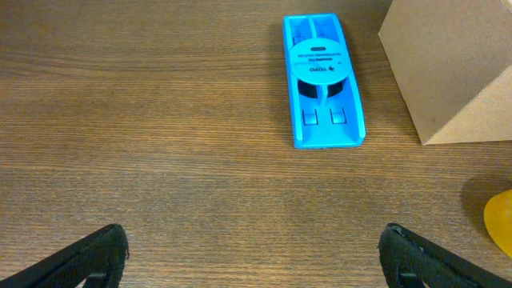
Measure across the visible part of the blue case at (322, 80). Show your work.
True size ≈ 5.3 cm
Edge pixels: (289, 84), (355, 77)
Size in pixels = √((355 − 289)² + (84 − 77)²) = 66 px
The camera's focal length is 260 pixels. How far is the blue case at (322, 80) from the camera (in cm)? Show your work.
Depth = focal length × true size ÷ size in pixels = 260 × 5.3 ÷ 66 = 20.9 cm
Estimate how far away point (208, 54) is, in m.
0.261
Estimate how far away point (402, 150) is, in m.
0.202
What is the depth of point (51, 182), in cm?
20.1
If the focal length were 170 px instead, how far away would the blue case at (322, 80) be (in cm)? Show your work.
Depth = focal length × true size ÷ size in pixels = 170 × 5.3 ÷ 66 = 13.7 cm
